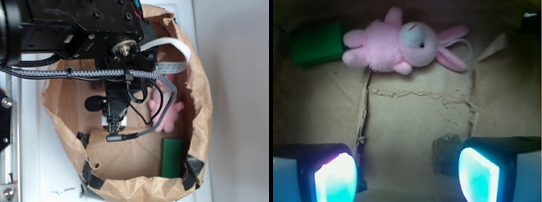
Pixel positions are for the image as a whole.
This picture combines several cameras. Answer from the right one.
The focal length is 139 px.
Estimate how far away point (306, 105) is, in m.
0.153
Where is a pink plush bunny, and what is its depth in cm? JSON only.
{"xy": [401, 44], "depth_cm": 10.8}
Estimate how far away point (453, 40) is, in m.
0.128
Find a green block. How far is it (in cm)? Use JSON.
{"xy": [317, 41], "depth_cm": 13.1}
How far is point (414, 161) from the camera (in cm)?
13.9
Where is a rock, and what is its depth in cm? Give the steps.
Position in the image: (446, 153)
Endpoints: (442, 173), (449, 133)
Size in pixels = √((449 - 442)² + (173 - 133)²) = 41 px
Physical size ≈ 4.0 cm
Distance = focal length · physical size / size in pixels = 139 · 4.0 / 41 = 13.6 cm
